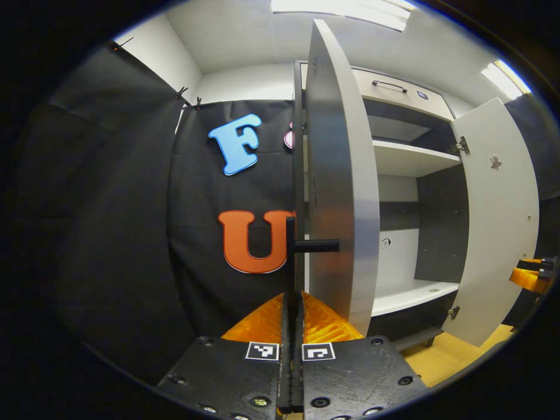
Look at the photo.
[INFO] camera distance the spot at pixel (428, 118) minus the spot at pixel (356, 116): 19.8 centimeters
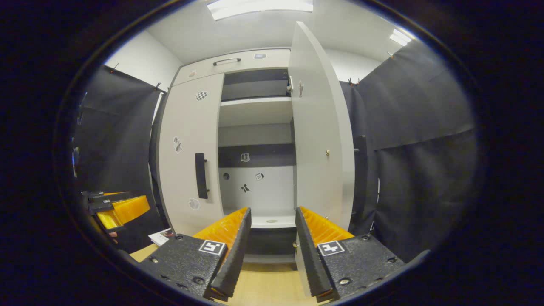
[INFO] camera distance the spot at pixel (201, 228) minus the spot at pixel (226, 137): -32.0 centimeters
